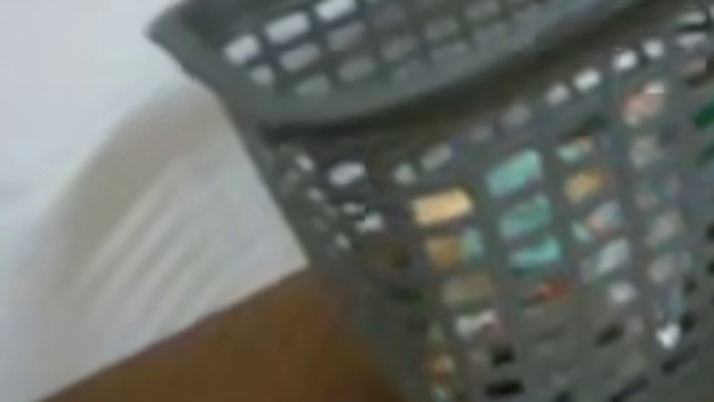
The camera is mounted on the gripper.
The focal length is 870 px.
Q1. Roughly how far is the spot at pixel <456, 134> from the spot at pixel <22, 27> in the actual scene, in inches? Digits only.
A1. 16.2

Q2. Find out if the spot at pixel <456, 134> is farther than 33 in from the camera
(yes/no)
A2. no

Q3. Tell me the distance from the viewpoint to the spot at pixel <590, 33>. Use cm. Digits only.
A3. 34.1

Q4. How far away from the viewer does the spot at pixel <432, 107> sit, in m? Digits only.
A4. 0.328

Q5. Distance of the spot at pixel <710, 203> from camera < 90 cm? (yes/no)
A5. yes

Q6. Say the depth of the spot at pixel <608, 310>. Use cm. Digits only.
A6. 42.7

